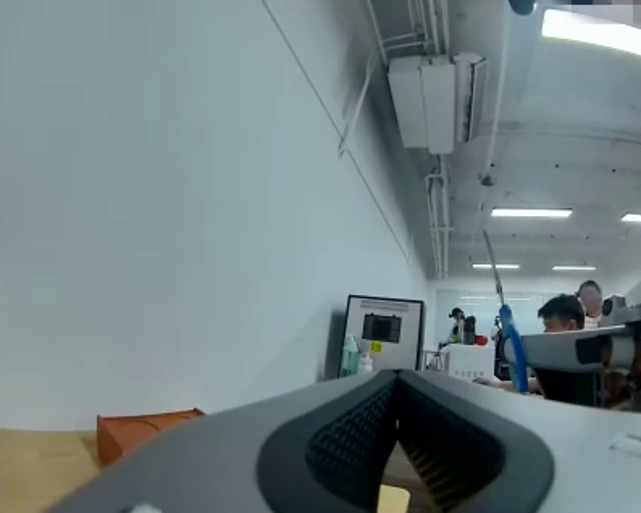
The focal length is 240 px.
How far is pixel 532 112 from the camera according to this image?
5.847 feet

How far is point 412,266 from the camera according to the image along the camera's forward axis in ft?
12.78

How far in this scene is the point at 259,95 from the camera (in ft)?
2.71

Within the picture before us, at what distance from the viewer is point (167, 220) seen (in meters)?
0.61

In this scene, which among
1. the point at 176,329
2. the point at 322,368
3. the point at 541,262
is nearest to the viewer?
the point at 176,329

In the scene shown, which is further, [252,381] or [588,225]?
[588,225]

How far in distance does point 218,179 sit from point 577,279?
7.17m

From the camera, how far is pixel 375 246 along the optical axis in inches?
82.29

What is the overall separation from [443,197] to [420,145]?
997 millimetres

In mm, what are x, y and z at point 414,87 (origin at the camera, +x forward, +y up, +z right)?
(1580, 1346, 662)

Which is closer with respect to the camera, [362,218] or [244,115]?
[244,115]

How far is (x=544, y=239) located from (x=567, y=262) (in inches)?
32.70

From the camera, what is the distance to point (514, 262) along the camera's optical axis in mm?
4739

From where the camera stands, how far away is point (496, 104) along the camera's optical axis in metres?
1.52

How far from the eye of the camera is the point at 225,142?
742 millimetres

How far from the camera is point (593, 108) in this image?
1.29 m

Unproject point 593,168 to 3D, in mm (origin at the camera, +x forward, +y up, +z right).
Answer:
(2085, 1394, 4044)

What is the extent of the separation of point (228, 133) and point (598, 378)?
3.148ft

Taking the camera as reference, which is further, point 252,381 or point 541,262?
point 541,262

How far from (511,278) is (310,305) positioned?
19.192 feet

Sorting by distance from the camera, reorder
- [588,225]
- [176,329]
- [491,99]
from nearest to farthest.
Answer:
[176,329]
[491,99]
[588,225]

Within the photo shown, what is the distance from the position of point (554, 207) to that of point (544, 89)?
2.98 m

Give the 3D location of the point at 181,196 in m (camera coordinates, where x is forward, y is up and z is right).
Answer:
(0.643, 0.156, -0.378)
